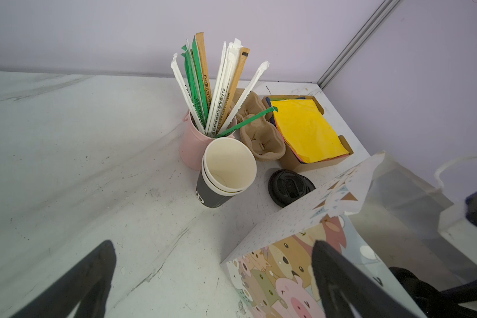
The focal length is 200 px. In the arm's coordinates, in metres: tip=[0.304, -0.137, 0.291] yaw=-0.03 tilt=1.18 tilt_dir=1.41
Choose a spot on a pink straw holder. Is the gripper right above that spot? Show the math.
Pink straw holder: at (190, 147)
Going straight down, the gripper lands at: (164, 294)
Error right in the picture ≈ 0.008 m
Error up in the picture ≈ 0.214 m
Picture right, in the arm's axes = (cos(yaw), sin(yaw)) = (cos(-0.03), sin(-0.03)) = (1.000, -0.030)
Picture up, in the arm's axes = (-sin(yaw), cos(yaw)) = (0.030, 1.000)
Move = error right × picture right + error up × picture up = 0.008 × (1.000, -0.030) + 0.214 × (0.030, 1.000) = (0.014, 0.214) m
New position = tip + move = (0.304, -0.137) + (0.014, 0.214) = (0.318, 0.077) m
Distance to move = √(0.014² + 0.214²) = 0.214 m
Lined up (within 0.02 m)? 0.214 ≥ 0.02, so no
